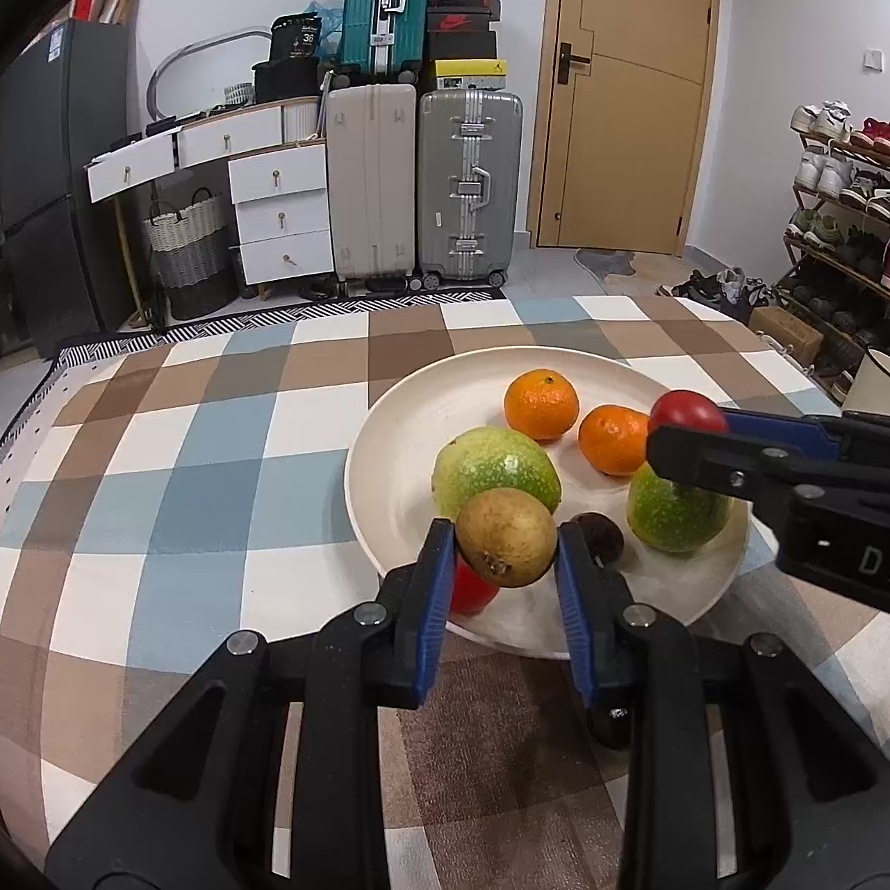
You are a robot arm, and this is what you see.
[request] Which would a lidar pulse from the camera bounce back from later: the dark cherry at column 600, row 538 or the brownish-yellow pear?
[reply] the dark cherry
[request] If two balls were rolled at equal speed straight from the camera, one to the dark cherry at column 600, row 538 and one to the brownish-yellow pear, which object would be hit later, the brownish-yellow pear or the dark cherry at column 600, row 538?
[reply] the dark cherry
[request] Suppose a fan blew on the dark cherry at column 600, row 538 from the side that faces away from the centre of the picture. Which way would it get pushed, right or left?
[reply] left
